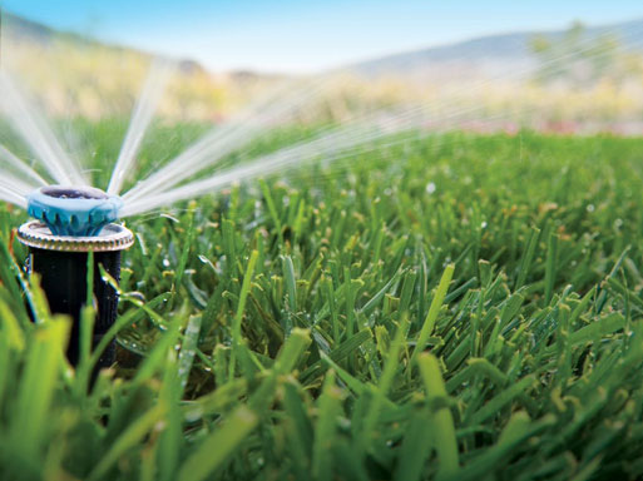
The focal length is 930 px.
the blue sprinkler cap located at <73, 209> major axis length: 1.9 cm.
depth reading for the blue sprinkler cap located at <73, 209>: 19.4 cm.
